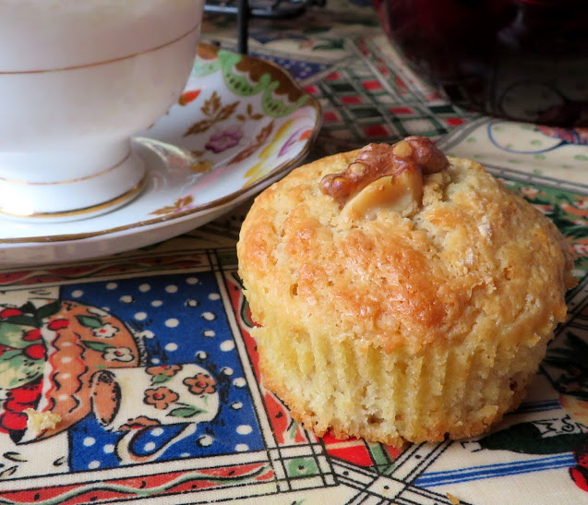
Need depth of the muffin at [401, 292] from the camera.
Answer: 21.9 cm
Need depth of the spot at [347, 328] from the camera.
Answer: 21.9 cm
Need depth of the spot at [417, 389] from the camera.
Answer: 22.2 cm
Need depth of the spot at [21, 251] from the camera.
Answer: 26.0 cm
